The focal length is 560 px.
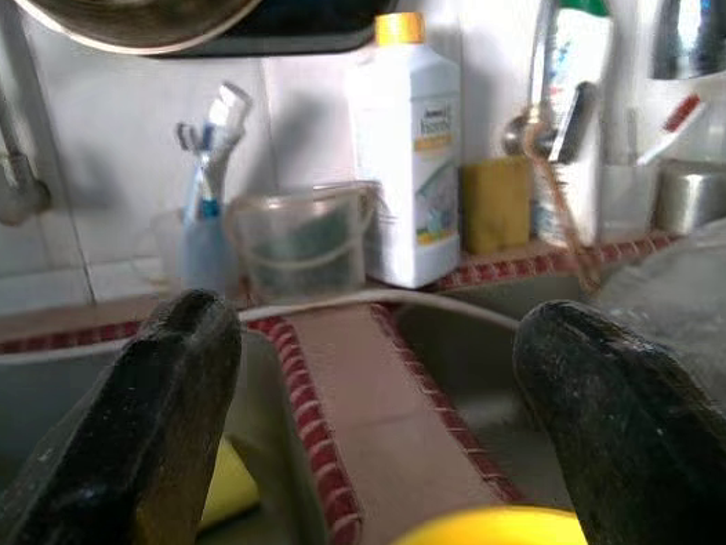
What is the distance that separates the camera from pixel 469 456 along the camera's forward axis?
0.944 ft

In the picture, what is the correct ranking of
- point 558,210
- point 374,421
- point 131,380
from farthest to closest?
point 558,210, point 374,421, point 131,380

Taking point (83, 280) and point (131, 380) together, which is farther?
point (83, 280)

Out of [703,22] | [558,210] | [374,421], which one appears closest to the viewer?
[374,421]

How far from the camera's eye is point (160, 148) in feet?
1.63

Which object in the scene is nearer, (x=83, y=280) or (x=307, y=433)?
(x=307, y=433)

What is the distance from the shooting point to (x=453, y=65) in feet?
1.52

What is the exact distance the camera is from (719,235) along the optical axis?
507 mm

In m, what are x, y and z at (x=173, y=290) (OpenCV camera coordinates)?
(-0.169, 0.016, 0.488)

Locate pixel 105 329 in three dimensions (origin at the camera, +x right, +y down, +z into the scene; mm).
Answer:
(-220, 48, 464)

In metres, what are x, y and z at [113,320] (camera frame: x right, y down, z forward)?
(-0.218, 0.042, 0.476)

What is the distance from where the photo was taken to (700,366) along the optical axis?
17.47 inches

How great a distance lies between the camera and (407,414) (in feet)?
1.06

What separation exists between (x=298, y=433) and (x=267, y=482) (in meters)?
0.16

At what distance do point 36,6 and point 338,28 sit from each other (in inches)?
9.30

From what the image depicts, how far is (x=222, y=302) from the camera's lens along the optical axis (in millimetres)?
100

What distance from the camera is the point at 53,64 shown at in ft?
1.48

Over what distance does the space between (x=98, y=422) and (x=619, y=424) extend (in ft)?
0.21

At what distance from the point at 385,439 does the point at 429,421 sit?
0.03 metres

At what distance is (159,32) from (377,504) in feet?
1.23

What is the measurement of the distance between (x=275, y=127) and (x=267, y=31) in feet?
0.29

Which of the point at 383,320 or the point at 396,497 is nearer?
the point at 396,497

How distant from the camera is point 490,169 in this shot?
55.1 centimetres
